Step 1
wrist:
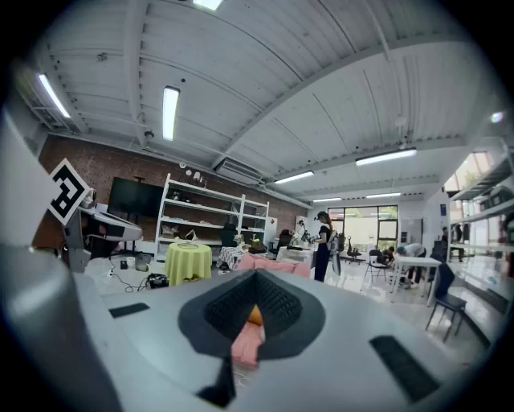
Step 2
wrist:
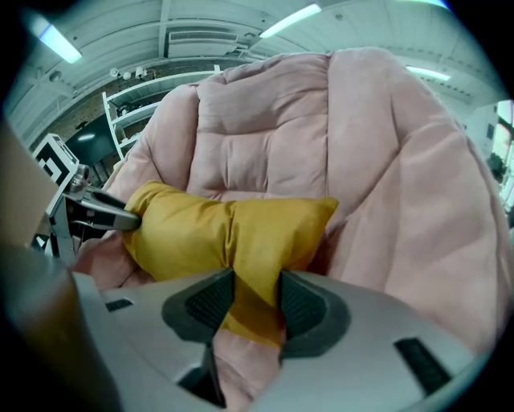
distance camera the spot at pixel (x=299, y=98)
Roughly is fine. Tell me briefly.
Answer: It's roughly 0.2 m from the lens.
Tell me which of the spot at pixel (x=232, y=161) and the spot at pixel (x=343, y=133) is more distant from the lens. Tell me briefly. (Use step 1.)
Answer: The spot at pixel (x=232, y=161) lies farther out.
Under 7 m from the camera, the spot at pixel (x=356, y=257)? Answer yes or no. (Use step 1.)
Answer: yes
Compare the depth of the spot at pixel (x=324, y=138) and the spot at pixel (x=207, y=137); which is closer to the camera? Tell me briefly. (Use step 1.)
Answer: Going with the spot at pixel (x=324, y=138).
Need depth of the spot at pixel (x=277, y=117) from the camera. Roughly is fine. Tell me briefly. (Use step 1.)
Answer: That's 1.7 m.
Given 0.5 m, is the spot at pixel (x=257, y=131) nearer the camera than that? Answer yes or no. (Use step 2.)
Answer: yes
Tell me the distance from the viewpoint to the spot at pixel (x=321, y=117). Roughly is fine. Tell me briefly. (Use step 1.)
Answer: Depth: 1.5 m.
